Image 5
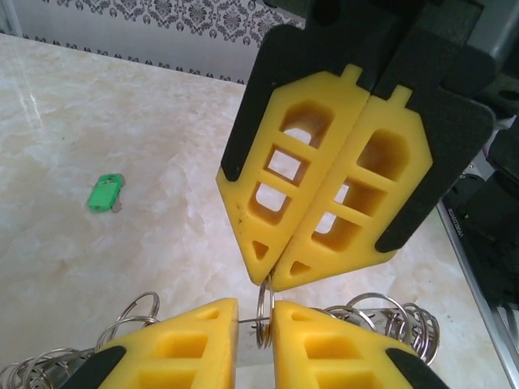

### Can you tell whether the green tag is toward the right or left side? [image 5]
left

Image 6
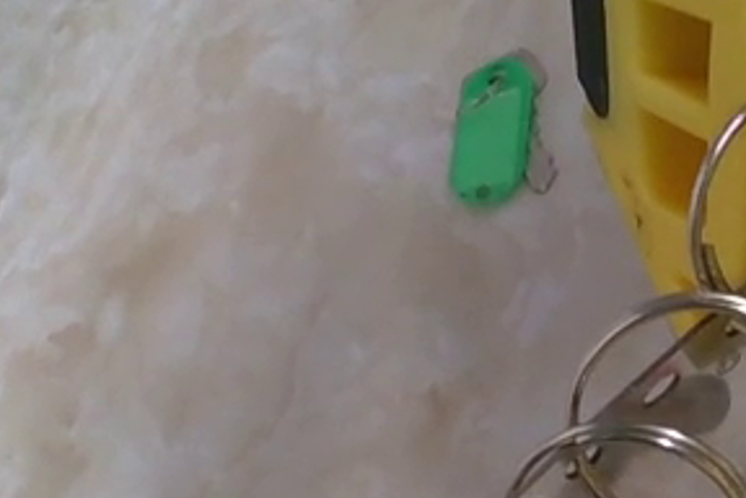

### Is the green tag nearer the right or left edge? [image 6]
right

